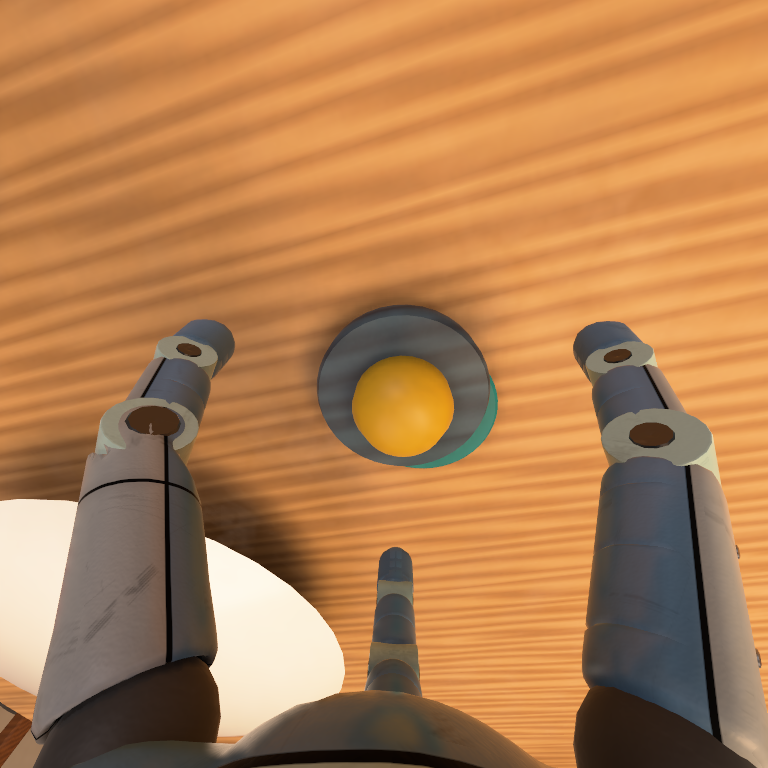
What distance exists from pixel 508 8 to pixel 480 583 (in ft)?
1.17

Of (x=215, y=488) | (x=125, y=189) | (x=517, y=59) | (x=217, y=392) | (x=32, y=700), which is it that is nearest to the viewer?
(x=517, y=59)

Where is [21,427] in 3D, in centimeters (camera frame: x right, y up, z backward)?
(-25.9, -3.1, -22.0)

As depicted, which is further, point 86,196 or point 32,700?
point 32,700

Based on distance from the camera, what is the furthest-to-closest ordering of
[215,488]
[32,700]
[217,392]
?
1. [32,700]
2. [215,488]
3. [217,392]

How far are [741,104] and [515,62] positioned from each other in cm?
9.6

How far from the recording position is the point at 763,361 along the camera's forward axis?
173mm

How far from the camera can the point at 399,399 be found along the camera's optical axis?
137 mm

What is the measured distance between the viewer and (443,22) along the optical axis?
0.400 ft

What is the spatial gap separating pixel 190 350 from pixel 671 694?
11.9 cm

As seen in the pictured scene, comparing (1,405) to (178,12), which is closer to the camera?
(178,12)

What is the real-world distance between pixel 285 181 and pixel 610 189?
5.99 inches

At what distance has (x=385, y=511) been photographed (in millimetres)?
238

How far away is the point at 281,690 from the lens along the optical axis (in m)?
0.23

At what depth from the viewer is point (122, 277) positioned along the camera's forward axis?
0.17 metres

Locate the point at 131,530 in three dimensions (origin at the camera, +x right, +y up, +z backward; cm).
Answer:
(-4.1, -2.4, -5.0)

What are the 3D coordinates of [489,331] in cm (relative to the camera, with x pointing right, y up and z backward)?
(6.0, 3.0, -17.4)

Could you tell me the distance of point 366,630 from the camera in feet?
1.02

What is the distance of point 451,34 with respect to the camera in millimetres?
123

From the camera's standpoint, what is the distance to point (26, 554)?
176 mm

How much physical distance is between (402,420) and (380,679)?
8.8cm

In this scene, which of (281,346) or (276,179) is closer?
(276,179)
